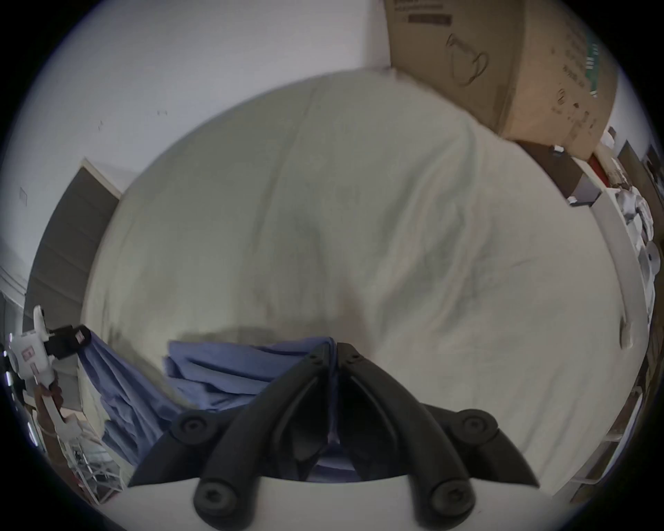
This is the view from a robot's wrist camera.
quick check: the point at (452, 225) or the point at (230, 117) closer to cam? Reply in plain English. -> That would be the point at (452, 225).
For the log: distance between the point at (365, 230) and the point at (450, 257)? A rough figure will do. Reply in plain English. -> ~8 centimetres
Estimate the distance that separates the point at (249, 171) and the point at (478, 228). A rough figure will do. Reply in plain English. -> approx 32 centimetres
Give me the range from the camera to the point at (450, 257). A rough figure will do. Reply in plain English. -> The depth is 16 centimetres.
